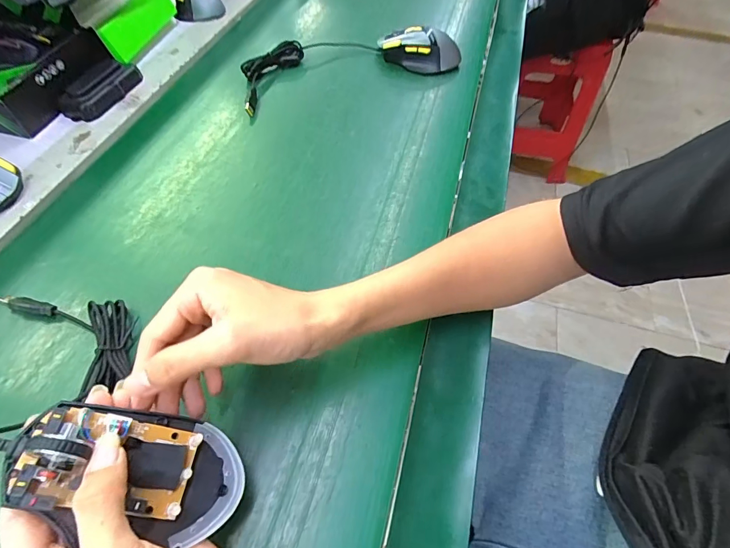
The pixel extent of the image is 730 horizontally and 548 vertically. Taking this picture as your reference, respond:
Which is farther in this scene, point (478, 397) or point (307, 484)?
point (478, 397)

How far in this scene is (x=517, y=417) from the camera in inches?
15.09

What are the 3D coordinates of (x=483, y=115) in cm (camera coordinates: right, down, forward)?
(15.6, -20.9, 52.6)

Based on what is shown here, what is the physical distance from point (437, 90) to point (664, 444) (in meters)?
0.477

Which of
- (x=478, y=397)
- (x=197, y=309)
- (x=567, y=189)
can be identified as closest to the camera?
(x=197, y=309)

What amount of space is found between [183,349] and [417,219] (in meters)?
0.269

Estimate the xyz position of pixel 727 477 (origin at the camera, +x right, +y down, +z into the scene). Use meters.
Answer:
(0.242, 0.136, 0.266)

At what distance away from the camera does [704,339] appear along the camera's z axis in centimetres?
113.9

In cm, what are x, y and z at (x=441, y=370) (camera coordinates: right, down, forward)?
(6.0, 7.6, 31.2)

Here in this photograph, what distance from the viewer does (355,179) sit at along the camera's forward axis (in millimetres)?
439

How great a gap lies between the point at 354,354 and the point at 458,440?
0.101m

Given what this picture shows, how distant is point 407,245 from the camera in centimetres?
38.9

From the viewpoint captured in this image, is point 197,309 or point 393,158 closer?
point 197,309

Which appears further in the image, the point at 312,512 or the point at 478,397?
the point at 478,397

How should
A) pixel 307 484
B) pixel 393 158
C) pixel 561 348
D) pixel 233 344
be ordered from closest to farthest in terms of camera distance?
pixel 233 344, pixel 307 484, pixel 393 158, pixel 561 348

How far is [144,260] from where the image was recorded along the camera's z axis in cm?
37.1

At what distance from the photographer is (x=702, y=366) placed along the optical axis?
357 mm

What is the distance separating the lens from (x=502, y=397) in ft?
1.284

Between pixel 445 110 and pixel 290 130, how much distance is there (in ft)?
0.681

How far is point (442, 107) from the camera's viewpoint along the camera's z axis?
0.531m

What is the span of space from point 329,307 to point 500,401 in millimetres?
231

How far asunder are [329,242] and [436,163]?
0.569 feet

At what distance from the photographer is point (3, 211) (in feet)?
1.256
